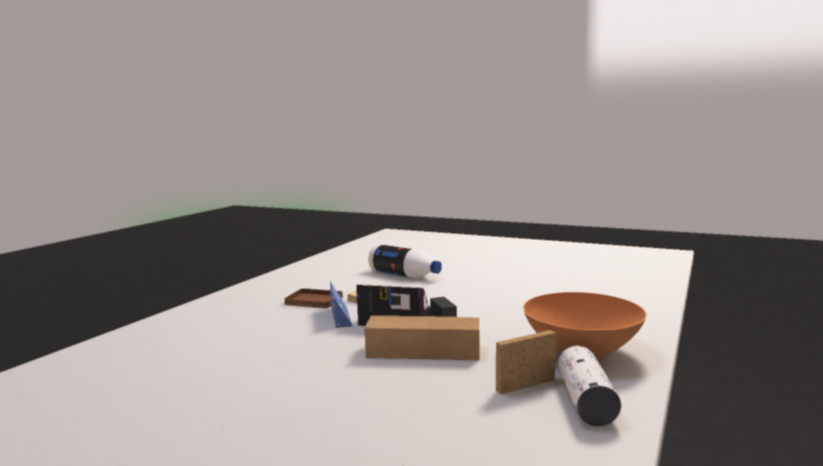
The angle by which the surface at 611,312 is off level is 57°.
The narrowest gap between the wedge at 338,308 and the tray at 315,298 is 0.6 centimeters.
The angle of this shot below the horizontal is 11°.
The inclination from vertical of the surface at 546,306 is 30°.
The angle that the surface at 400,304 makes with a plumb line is 0°.
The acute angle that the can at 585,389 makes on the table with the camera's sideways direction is 87°.
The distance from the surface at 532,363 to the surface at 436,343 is 16.4 centimeters.
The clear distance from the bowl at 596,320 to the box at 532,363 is 1.8 centimeters.
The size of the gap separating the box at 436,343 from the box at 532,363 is 9.9 centimeters.
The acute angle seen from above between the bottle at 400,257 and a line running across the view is 38°.
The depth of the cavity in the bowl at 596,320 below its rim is 6.6 centimeters.
